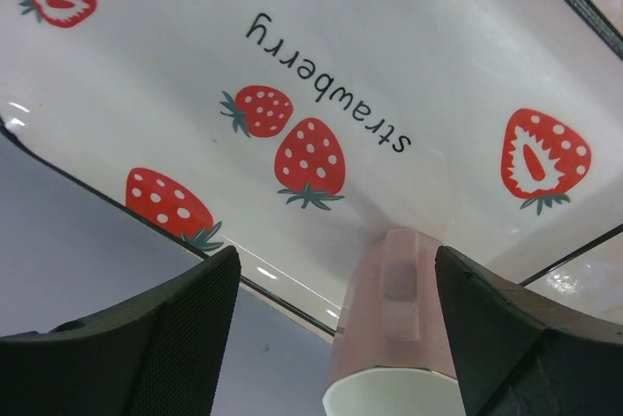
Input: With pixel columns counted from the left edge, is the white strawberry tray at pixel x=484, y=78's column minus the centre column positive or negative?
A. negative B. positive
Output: B. positive
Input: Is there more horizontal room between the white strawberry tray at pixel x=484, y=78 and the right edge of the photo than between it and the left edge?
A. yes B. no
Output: B. no
